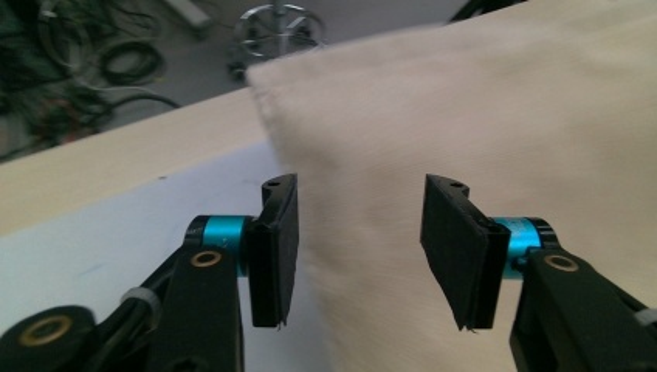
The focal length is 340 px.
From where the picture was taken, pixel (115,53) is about 142.0 cm away.
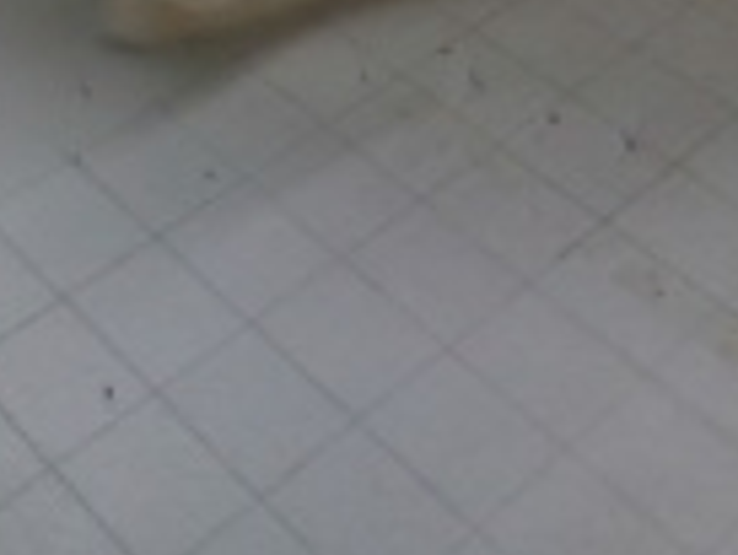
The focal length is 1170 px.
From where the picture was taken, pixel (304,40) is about 22.8 cm away.
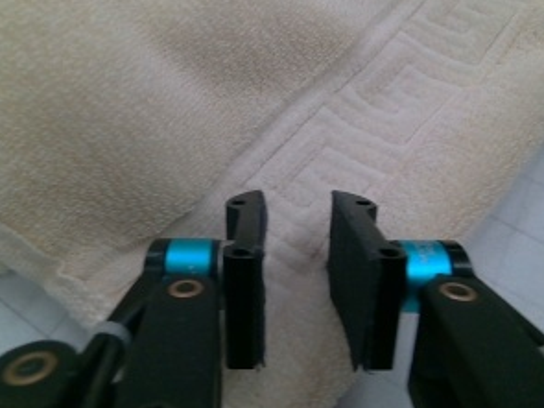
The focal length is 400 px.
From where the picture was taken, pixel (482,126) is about 13.9 cm away.
